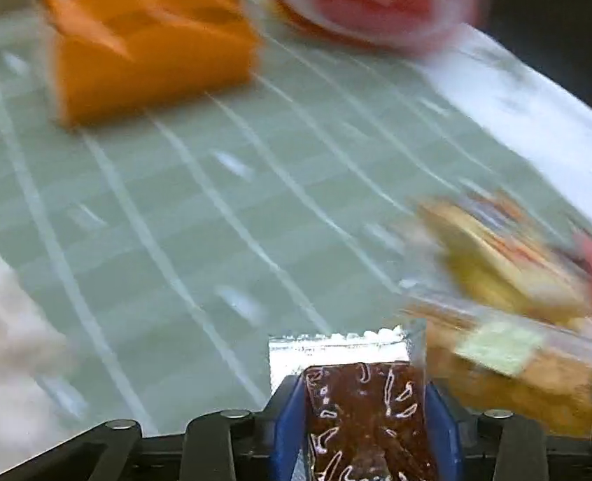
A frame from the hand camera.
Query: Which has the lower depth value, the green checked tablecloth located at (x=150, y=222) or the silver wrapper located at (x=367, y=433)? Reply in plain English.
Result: Comparing the green checked tablecloth located at (x=150, y=222) and the silver wrapper located at (x=367, y=433), the smaller distance from the camera belongs to the silver wrapper.
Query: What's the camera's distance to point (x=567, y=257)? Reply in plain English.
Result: In this image, the depth of point (x=567, y=257) is roughly 31.3 cm.
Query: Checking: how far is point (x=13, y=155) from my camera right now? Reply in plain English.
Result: The z-distance from the camera to point (x=13, y=155) is 30.6 cm.
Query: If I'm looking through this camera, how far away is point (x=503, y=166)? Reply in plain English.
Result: Point (x=503, y=166) appears at a camera distance of 39.7 cm.
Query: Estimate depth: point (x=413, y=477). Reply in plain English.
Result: Point (x=413, y=477) appears at a camera distance of 12.1 cm.
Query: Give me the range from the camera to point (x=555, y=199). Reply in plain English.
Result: The depth of point (x=555, y=199) is 38.2 cm.
